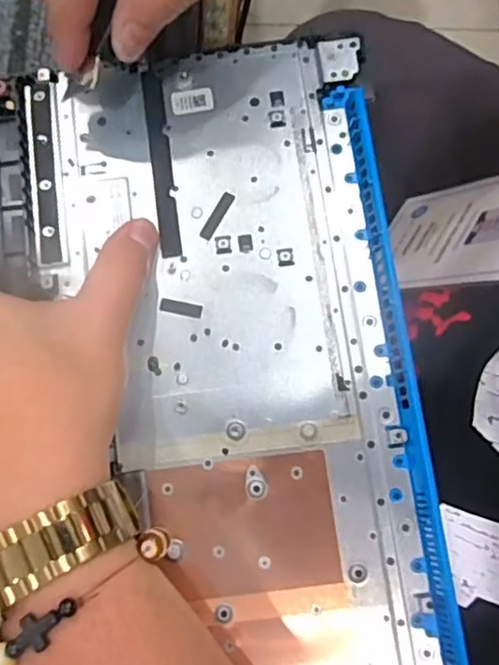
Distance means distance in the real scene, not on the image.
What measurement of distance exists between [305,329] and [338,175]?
3.07 inches

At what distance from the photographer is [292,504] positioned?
0.281m

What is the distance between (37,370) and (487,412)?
0.716ft

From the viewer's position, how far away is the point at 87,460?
0.705 ft

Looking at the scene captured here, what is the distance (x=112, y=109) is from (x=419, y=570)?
0.846ft

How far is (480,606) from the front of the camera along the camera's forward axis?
0.300m

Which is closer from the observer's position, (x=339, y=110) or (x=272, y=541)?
(x=272, y=541)

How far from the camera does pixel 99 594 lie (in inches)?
7.61

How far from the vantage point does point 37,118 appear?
1.032ft

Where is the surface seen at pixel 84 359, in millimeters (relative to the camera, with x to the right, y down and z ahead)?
(-62, 10, 236)

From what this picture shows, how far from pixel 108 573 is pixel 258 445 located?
9.8cm

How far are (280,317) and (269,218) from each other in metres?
0.049

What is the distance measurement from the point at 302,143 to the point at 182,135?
59mm

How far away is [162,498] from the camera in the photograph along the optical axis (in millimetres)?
276

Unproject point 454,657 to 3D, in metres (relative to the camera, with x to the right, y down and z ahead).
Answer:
(0.083, 0.132, 0.264)

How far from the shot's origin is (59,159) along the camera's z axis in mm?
312

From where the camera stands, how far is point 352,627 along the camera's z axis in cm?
27.0

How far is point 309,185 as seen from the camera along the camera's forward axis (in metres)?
0.312

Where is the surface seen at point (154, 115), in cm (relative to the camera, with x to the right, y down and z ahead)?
(-4.8, -10.6, 31.4)
